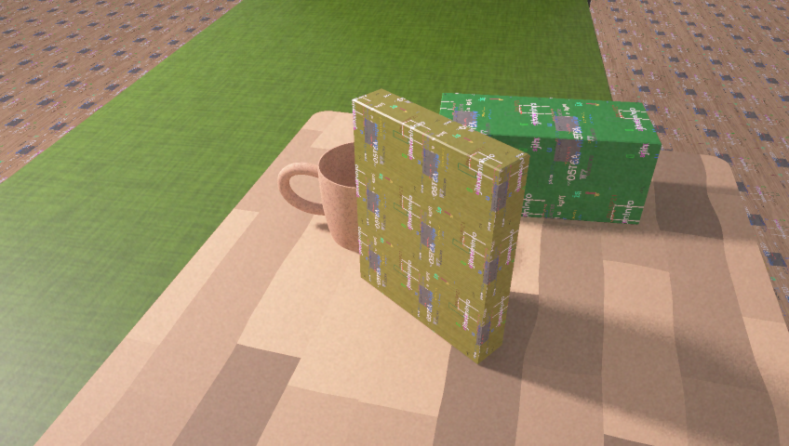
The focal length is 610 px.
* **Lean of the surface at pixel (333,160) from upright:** 1 deg
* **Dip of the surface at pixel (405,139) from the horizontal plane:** 90 deg
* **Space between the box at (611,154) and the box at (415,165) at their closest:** 8.4 cm
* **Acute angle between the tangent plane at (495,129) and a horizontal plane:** 1 deg
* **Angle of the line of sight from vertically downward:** 54 deg
